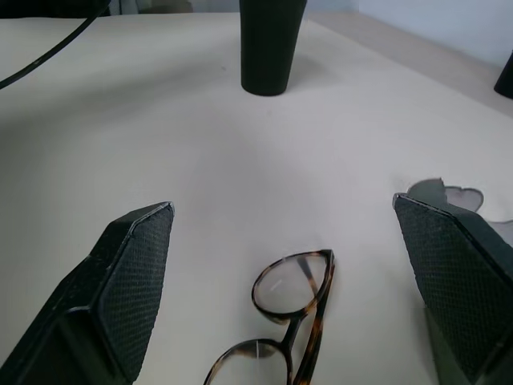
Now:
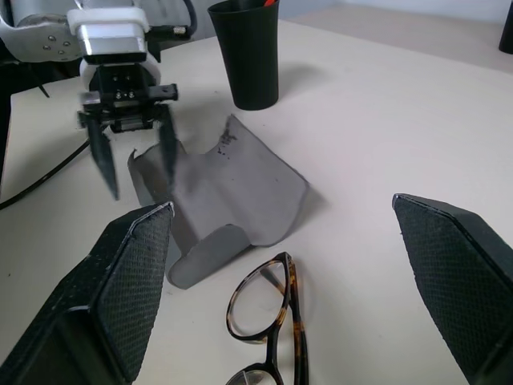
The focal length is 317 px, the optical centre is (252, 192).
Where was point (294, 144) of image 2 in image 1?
[300, 138]
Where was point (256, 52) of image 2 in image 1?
[278, 37]
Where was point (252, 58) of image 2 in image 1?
[272, 42]
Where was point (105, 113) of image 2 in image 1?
moved
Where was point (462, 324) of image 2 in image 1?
on the gripper
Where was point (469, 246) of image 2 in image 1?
on the gripper
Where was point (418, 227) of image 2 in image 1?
on the gripper
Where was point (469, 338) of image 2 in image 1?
on the gripper
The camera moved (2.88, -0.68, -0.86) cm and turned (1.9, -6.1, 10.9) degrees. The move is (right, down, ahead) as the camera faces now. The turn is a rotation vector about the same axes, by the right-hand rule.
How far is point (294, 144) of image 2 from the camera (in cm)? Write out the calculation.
In image 1: (300, 138)
Lens distortion: small
Without the rotation = (300, 138) rotated by (-1.9, 6.1, -10.9) degrees = (324, 136)
Disparity in x = 324 − 294 = 30 px
Pixels from centre = 324 − 252 = 72 px
Depth = (focal length × move right − pixels from centre × move ahead) ÷ disparity = (317 × 2.88 − 72 × (-0.86)) ÷ 30 = (912.96 − (-61.92)) ÷ 30 = 974.88 ÷ 30 = 32.5 cm
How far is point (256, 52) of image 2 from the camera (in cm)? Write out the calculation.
In image 1: (278, 37)
Lens distortion: small
Without the rotation = (278, 37) rotated by (-1.9, 6.1, -10.9) degrees = (283, 43)
Disparity in x = 283 − 256 = 27 px
Pixels from centre = 283 − 252 = 31 px
Depth = (focal length × move right − pixels from centre × move ahead) ÷ disparity = (317 × 2.88 − 31 × (-0.86)) ÷ 27 = (912.96 − (-26.66)) ÷ 27 = 939.62 ÷ 27 = 34.8 cm
